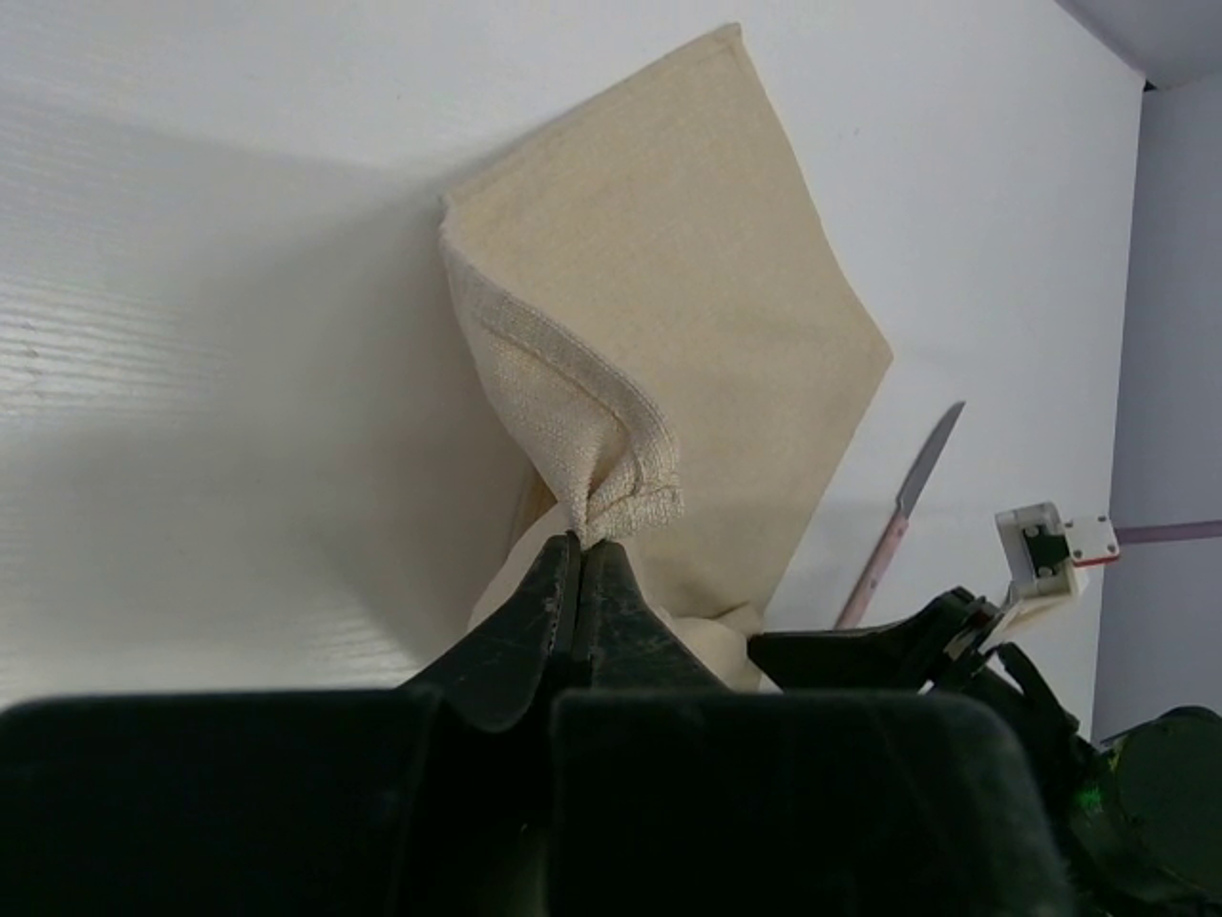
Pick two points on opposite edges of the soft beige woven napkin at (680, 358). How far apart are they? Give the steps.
Physical size ≈ 29.8 cm
Endpoints: (568, 117), (782, 574)
Size in pixels = sqrt((782 - 568)^2 + (574 - 117)^2) = 505 px
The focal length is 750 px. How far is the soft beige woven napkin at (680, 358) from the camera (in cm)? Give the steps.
Distance from the camera = focal length * physical size / size in pixels = 750 * 29.8 / 505 = 44.3 cm
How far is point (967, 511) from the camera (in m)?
0.611
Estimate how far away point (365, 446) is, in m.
0.325
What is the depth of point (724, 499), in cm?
45.1
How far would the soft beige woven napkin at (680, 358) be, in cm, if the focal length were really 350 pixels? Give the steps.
Distance from the camera = focal length * physical size / size in pixels = 350 * 29.8 / 505 = 20.7 cm
